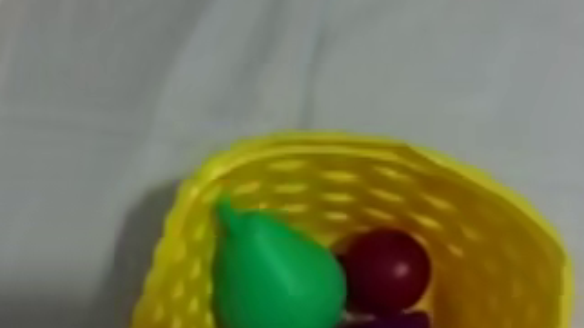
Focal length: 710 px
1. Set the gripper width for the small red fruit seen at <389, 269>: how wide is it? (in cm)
4.6
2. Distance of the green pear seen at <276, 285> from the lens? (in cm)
33.6
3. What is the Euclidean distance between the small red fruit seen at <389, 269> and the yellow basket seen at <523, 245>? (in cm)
7.7
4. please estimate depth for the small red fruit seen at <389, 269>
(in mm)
362
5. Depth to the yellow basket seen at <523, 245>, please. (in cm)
31.1
